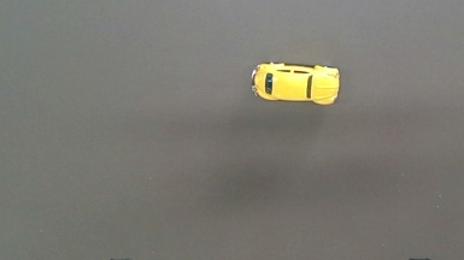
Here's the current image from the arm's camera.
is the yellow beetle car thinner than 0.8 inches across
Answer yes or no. No
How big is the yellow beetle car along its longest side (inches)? 4.3 inches
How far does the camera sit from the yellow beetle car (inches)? 22.4 inches
